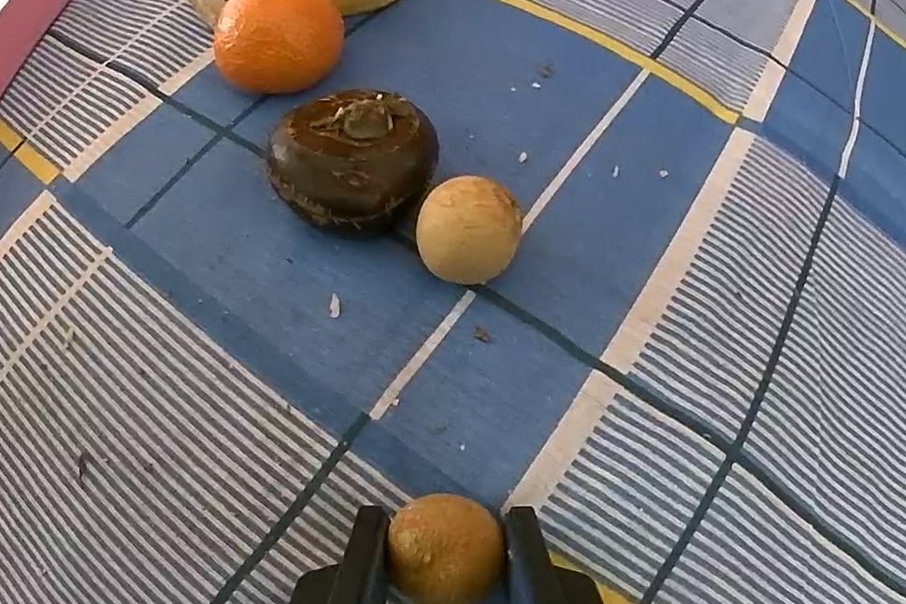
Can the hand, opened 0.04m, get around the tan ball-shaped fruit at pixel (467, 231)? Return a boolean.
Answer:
true
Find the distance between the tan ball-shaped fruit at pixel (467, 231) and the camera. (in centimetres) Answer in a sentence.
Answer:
Along the camera's viewing axis, the tan ball-shaped fruit at pixel (467, 231) is 12.8cm out.
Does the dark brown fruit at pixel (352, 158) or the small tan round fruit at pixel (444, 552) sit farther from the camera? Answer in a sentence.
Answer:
Of the dark brown fruit at pixel (352, 158) and the small tan round fruit at pixel (444, 552), the more remote from the camera is the dark brown fruit.
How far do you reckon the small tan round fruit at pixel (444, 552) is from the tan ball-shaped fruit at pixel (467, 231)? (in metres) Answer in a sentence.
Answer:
The distance from the small tan round fruit at pixel (444, 552) to the tan ball-shaped fruit at pixel (467, 231) is 0.070m.
